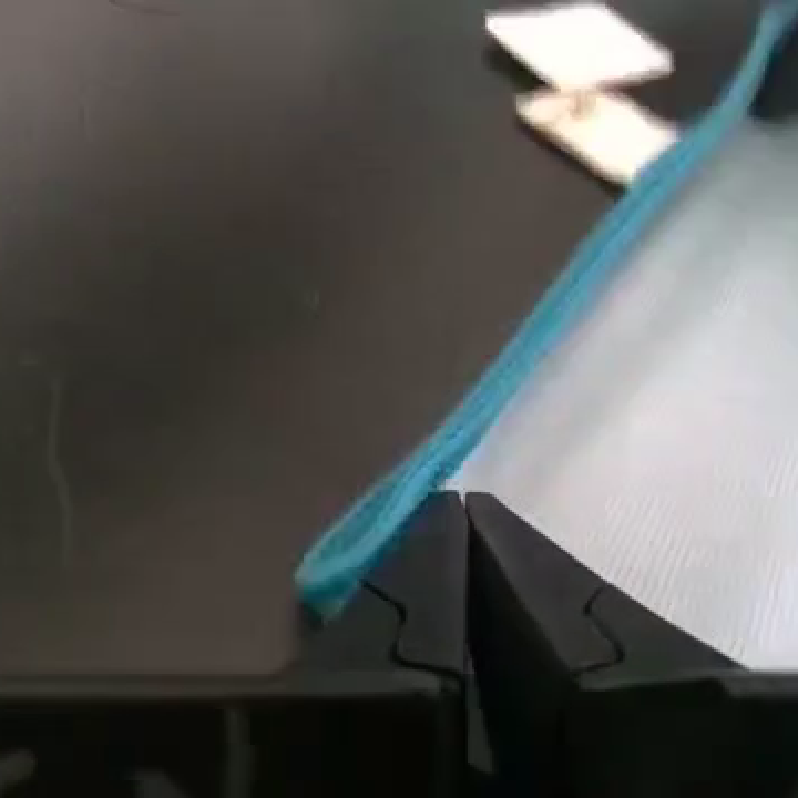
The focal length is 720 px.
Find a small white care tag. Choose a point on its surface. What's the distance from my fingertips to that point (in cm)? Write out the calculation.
Where the fingertips would meet: pixel (464, 530), depth ≈ 11.0 cm
Small white care tag: pixel (597, 125), depth ≈ 18.2 cm
Forward = object depth − fingertip depth = 18.2 − 11.0 = 7.2 cm
Right of the fingertips ≈ 4.1 cm
Down from the fingertips ≈ -9.0 cm
Straight-line distance = √(forward² + right² + down²) = √(7.2² + 4.1² + (-9.0)²) = 12.2 cm
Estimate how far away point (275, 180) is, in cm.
16.2
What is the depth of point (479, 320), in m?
0.143
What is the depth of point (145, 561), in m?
0.110
